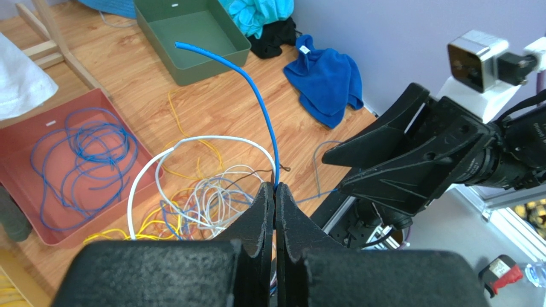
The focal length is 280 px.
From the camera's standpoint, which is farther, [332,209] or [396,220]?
[332,209]

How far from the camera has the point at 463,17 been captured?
52.2 cm

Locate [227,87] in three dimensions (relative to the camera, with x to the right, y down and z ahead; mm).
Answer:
(-113, -158, 635)

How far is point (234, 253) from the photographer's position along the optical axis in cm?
3.4

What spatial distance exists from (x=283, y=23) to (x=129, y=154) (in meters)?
0.504

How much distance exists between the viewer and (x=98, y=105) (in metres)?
0.502

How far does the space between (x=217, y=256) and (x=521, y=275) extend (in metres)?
0.829

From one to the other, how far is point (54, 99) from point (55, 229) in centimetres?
24.7

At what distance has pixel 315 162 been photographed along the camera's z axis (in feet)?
2.041

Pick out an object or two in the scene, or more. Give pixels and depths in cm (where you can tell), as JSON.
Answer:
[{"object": "tray label", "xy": [52, 123], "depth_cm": 46.0}, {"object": "blue cable", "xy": [258, 95]}]

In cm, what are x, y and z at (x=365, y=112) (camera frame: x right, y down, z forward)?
(23.4, -11.5, 73.2)

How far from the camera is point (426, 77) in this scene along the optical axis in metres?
0.632

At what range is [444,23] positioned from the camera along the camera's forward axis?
54.7 cm

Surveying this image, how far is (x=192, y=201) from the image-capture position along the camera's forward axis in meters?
0.508

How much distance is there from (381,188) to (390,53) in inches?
20.41

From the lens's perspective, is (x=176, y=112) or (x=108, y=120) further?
(x=176, y=112)

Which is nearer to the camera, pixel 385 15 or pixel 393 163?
pixel 393 163

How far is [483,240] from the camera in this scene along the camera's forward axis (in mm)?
669
